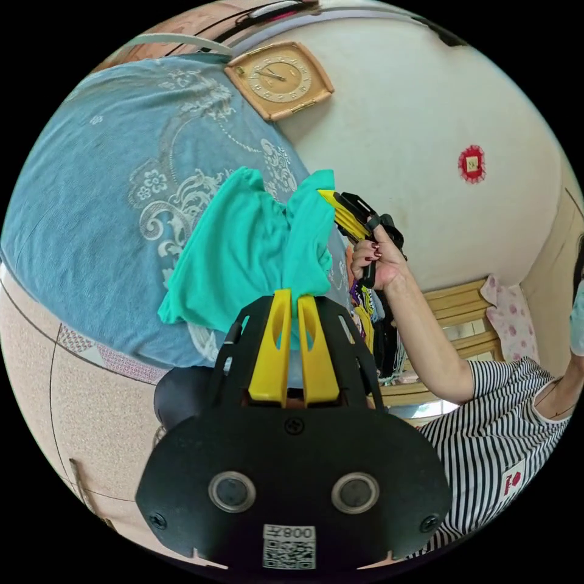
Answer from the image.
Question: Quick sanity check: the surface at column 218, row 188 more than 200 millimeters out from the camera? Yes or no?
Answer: Yes

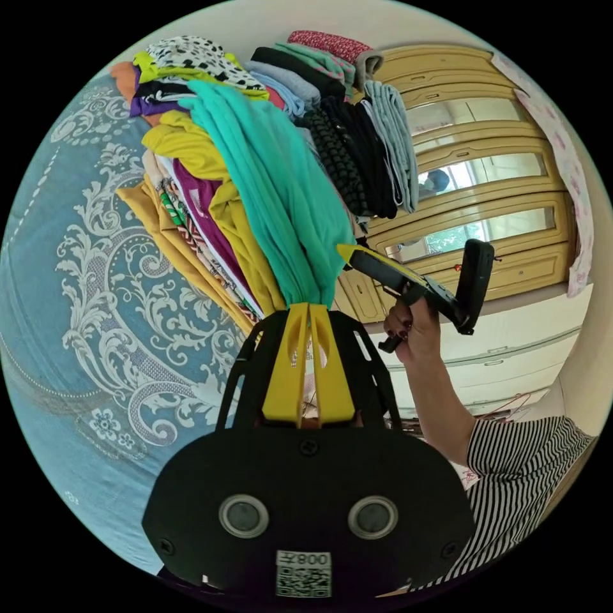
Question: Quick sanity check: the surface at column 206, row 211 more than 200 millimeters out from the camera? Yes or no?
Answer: Yes

